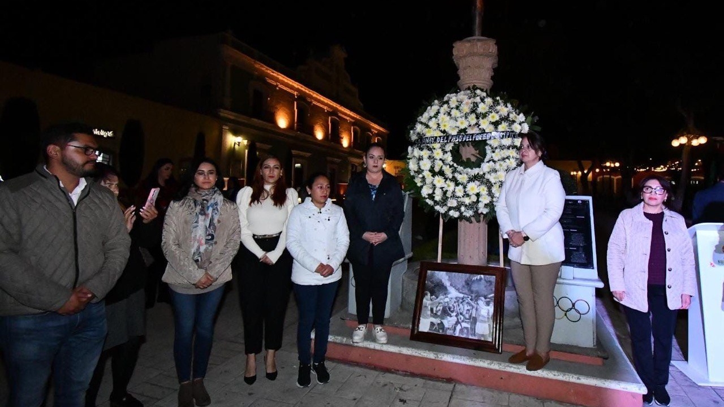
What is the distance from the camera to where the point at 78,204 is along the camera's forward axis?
8.04 ft

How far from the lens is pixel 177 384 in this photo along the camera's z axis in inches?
152

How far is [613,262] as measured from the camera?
3.62 meters

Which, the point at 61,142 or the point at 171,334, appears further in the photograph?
the point at 171,334

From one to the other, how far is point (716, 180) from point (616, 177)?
53.4 metres

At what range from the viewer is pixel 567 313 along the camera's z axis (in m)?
4.08

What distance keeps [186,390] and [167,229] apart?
1.36 metres

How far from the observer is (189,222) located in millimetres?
3387

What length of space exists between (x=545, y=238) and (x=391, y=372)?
199 centimetres

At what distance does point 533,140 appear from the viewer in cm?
354

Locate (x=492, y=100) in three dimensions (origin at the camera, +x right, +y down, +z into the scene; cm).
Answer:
(142, -111, 440)

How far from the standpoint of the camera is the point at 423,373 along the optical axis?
4.00 m

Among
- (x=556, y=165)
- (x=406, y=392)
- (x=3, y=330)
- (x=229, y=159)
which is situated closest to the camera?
(x=3, y=330)

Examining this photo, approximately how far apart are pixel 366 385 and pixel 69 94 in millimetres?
14246

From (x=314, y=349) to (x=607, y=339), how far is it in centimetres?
313

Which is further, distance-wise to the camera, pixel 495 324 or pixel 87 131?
pixel 495 324

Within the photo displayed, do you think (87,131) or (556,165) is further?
(556,165)

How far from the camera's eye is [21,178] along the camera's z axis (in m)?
2.32

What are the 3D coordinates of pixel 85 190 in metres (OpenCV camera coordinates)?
(-1.70, -0.08, 2.50)

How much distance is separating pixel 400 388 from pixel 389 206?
1.71 metres

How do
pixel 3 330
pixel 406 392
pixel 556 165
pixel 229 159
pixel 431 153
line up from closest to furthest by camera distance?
pixel 3 330 → pixel 406 392 → pixel 431 153 → pixel 229 159 → pixel 556 165

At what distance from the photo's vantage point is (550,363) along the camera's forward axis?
3.73 m

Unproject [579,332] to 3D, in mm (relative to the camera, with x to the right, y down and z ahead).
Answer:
(2163, 1285, 4043)
